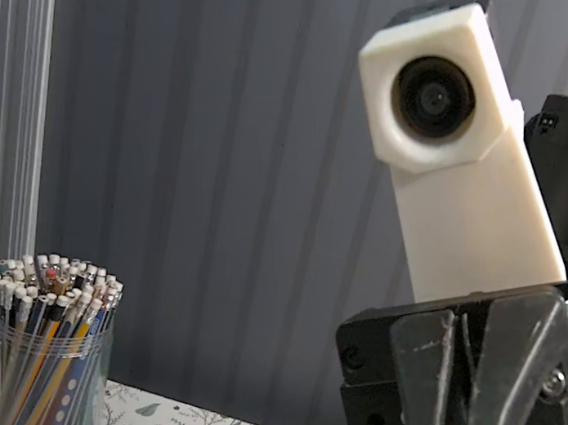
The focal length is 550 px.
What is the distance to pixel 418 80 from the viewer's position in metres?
0.143

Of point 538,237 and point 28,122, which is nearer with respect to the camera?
point 538,237

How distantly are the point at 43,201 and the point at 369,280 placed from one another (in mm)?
396

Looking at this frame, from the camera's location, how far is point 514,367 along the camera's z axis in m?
0.119

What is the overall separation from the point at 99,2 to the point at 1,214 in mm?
252

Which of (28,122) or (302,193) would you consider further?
(28,122)

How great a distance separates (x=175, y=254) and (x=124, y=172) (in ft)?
0.335

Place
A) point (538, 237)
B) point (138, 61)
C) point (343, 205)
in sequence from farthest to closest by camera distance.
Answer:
1. point (138, 61)
2. point (343, 205)
3. point (538, 237)

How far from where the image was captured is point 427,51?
5.39 inches

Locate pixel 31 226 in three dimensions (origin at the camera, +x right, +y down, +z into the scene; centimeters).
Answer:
(-28.5, 2.6, 77.6)

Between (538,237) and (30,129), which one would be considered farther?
(30,129)

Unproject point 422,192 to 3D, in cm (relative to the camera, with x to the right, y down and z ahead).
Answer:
(4.1, -0.6, 16.2)

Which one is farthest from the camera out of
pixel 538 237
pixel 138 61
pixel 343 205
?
pixel 138 61

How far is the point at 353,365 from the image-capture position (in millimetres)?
172

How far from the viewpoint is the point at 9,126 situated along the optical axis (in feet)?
2.422

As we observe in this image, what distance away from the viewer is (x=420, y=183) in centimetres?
16.0

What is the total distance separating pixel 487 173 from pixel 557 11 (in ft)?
1.706

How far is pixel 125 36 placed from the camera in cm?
71.3

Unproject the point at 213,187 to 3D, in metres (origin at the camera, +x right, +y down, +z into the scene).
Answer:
(-0.072, -0.022, 0.708)

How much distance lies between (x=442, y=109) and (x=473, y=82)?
10 mm

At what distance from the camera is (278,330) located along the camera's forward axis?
710 millimetres

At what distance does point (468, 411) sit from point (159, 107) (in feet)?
2.094

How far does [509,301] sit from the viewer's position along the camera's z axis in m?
0.144
